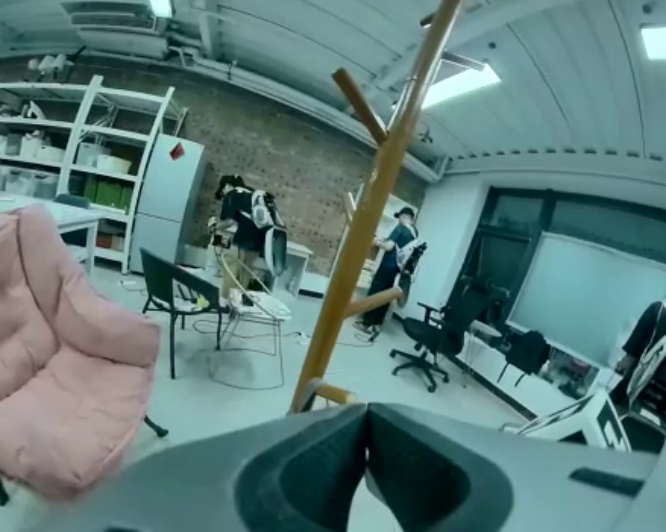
How far into the scene is the rack at (380, 196), counting from the camera? Tell me briefly. I'd estimate 25 cm.
Who's closer to the camera, the point at (232, 426) or the point at (289, 99)? Tell me briefly. The point at (232, 426) sits closer.
Tell me: the point at (501, 317) or the point at (313, 135), which is nearer the camera? Tell me briefly. The point at (501, 317) sits closer.
How far is the point at (475, 152) from where the picture was taken? Tell me briefly. It's about 268 cm away.
What depth does the camera see the point at (393, 340) at? Tell me briefly. I'd estimate 261 cm.
Please report the distance between the lens and the point at (527, 197). Tell me briefly. The point at (527, 197) sits about 236 cm away.
How far from the rack at (380, 196) is the point at (232, 426)? Tell me briefly. Around 122 cm.
How much distance lies between the point at (501, 317) and the point at (475, 152), point to point? Tell me briefly. The distance is about 228 cm.
